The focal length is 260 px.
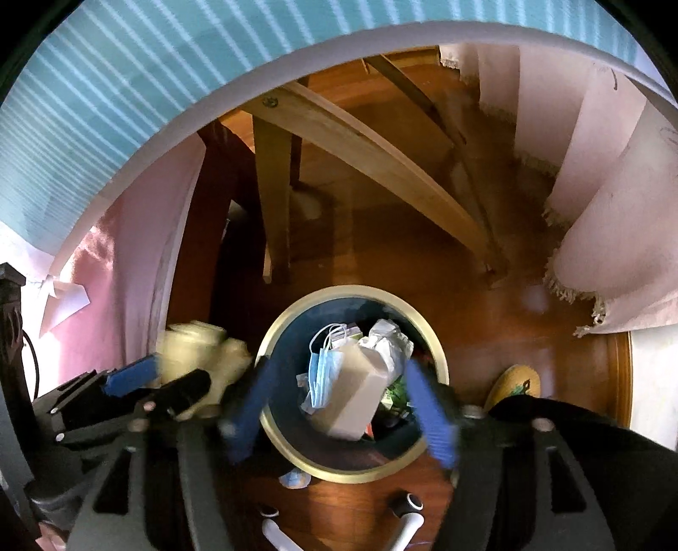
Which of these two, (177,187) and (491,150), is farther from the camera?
(491,150)

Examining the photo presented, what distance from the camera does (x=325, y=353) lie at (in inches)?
14.64

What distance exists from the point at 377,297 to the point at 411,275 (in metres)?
0.278

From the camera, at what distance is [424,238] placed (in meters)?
0.560

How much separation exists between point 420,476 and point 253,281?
0.628 metres

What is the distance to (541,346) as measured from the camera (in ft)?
1.318

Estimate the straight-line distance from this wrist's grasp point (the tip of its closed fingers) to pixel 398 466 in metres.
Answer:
0.191

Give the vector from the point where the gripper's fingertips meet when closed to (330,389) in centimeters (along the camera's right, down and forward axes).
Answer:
(-1.5, 10.2, 21.9)

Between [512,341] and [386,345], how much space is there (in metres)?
0.301

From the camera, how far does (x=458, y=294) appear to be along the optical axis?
1.646 ft

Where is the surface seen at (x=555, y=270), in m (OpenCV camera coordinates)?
(0.380, -0.037, 0.339)

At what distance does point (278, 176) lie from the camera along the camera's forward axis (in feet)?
0.871

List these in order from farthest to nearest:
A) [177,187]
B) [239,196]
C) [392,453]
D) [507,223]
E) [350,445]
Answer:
1. [239,196]
2. [507,223]
3. [177,187]
4. [350,445]
5. [392,453]

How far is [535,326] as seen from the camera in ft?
1.369

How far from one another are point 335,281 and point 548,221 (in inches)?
20.08

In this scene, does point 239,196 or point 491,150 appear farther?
point 239,196

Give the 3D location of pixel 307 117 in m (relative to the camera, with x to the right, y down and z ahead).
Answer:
(-0.026, -0.134, 0.166)

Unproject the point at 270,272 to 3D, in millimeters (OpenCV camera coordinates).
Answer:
(-135, -36, 489)

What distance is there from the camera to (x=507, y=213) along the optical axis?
494 millimetres

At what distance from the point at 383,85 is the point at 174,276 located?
99.8 centimetres

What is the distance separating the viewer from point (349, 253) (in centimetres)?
61.2

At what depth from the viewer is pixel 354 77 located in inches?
33.85

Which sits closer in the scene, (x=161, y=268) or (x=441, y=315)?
(x=161, y=268)

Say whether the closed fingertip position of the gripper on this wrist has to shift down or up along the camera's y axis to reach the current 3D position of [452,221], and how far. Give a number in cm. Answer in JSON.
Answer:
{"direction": "up", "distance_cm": 12.7}

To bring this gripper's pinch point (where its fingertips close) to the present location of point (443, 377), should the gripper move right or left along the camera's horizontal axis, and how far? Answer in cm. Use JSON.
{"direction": "right", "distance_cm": 10.6}

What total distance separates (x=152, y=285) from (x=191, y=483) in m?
0.439

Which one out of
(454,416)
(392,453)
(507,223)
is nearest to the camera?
(454,416)
